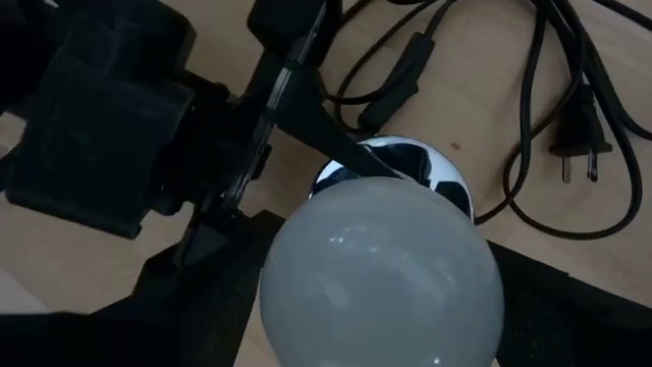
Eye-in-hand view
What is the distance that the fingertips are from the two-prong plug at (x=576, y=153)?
160 millimetres.
